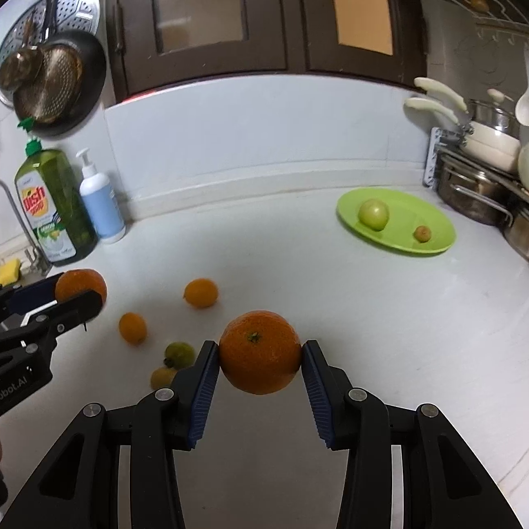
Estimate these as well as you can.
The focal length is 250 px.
If this photo were turned upside down, would the small orange fruit near (260, 349) show up to the right or left of the green fruit near (373, 212)?
[a] right
[b] left
[a]
Should I tell a person facing the camera to turn to their left from the green fruit near (373, 212) to find the small orange fruit near (260, 349)?
[a] no
[b] yes
[a]
Rejecting the object shown lower in the frame, which of the small orange fruit near (260, 349) or the green fruit near (373, 212) would be chosen?
[a] the small orange fruit
[b] the green fruit
[b]
With one ping from a sonar on the camera, would it pick up the echo off the small orange fruit near (260, 349) before the one off the green fruit near (373, 212)?
[a] yes
[b] no
[a]
